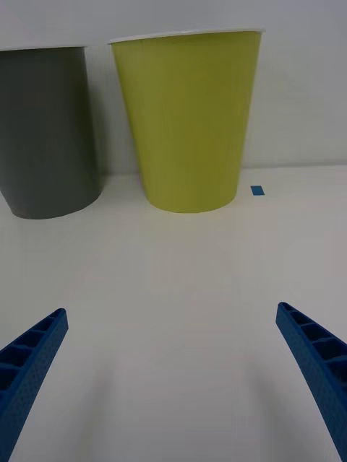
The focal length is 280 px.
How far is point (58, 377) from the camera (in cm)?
22.5
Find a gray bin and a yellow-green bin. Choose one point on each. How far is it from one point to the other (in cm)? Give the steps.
Gray bin: at (46, 137), depth ≈ 38.4 cm
Yellow-green bin: at (189, 123), depth ≈ 35.5 cm
Offset in the image plane ≈ 19.3 cm
Depth offset = 38.4 - 35.5 = 2.9 cm
Distance = √(offset in the image plane² + depth offset²) = √(19.3² + 2.9²) = 19.5 cm
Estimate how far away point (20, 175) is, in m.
0.404
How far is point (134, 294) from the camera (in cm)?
29.9
